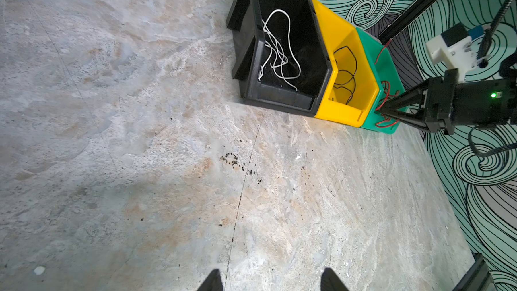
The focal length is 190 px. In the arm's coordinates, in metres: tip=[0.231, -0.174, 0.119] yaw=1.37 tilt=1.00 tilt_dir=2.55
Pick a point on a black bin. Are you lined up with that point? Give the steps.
Black bin: at (280, 97)
Where the gripper would land, going straight down: (208, 269)
Gap right in the picture ≈ 0.062 m
Gap up in the picture ≈ 0.193 m
Picture right, in the arm's axes = (cos(yaw), sin(yaw)) = (cos(1.37), sin(1.37)) = (0.199, 0.980)
Picture up, in the arm's axes = (-sin(yaw), cos(yaw)) = (-0.980, 0.199)
Move = gap right × picture right + gap up × picture up = 0.062 × (0.199, 0.980) + 0.193 × (-0.980, 0.199) = (-0.177, 0.099) m
Target = tip + move = (0.231, -0.174) + (-0.177, 0.099) = (0.054, -0.075) m
Distance to move = √((-0.177)² + 0.099²) = 0.203 m
Lined up (within 0.02 m)? 0.203 ≥ 0.02, so no
